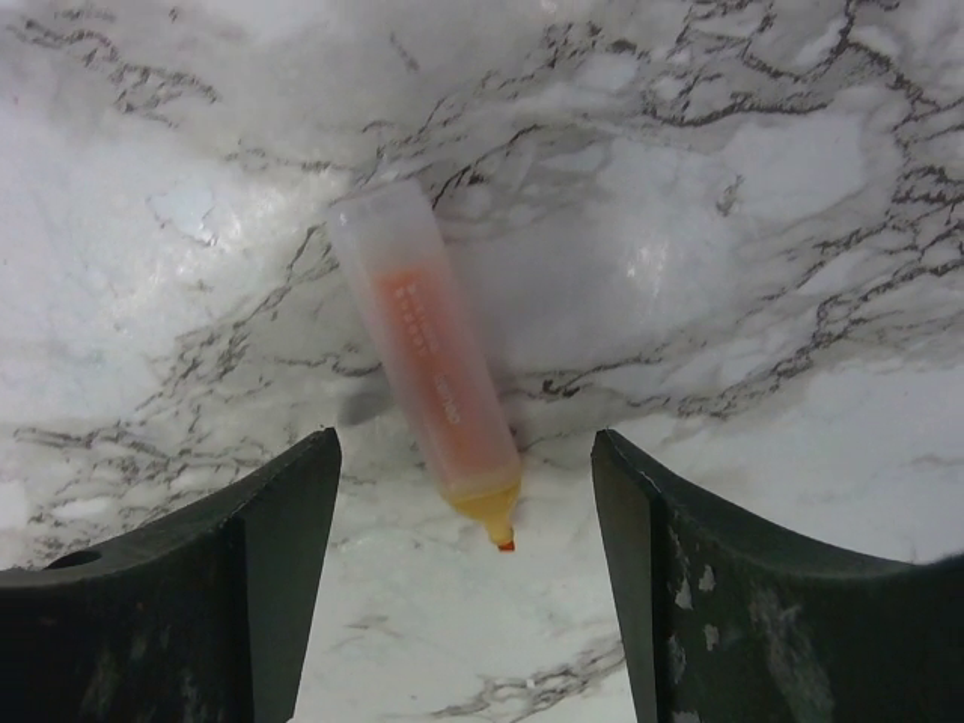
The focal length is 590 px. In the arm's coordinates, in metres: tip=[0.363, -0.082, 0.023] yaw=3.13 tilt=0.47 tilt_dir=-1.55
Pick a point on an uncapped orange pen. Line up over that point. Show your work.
Uncapped orange pen: pixel (431, 354)
Spot straight below the gripper: (463, 443)
Error right in the image ≈ -0.006 m
Error up in the image ≈ 0.025 m
Image right, in the arm's axes = (cos(yaw), sin(yaw)) = (cos(3.13), sin(3.13)) = (-1.000, 0.012)
Image up, in the arm's axes = (-sin(yaw), cos(yaw)) = (-0.012, -1.000)
Move = error right × image right + error up × image up = -0.006 × (-1.000, 0.012) + 0.025 × (-0.012, -1.000) = (0.006, -0.025) m
Goal = tip + move = (0.363, -0.082) + (0.006, -0.025) = (0.369, -0.107) m
Length of the move = √(0.006² + (-0.025)²) = 0.026 m
Already lined up (within 0.02 m)? 0.026 ≥ 0.02, so no
